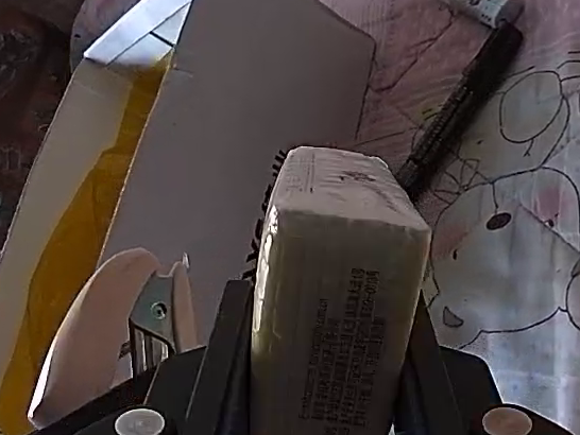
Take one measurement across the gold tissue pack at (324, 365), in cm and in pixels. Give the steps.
Actual size ≈ 2.3 cm
Endpoints: (251, 354), (399, 377)
Size in the image = √((399 - 251)² + (377 - 354)²) = 150 px
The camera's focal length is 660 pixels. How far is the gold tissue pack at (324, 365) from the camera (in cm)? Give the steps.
Distance from the camera = focal length × actual size / size in the image = 660 × 2.3 / 150 = 10.1 cm
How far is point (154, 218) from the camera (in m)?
0.282
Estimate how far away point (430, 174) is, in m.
0.312
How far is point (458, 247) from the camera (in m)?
0.274
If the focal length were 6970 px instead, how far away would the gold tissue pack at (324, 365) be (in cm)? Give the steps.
Distance from the camera = focal length × actual size / size in the image = 6970 × 2.3 / 150 = 106.9 cm
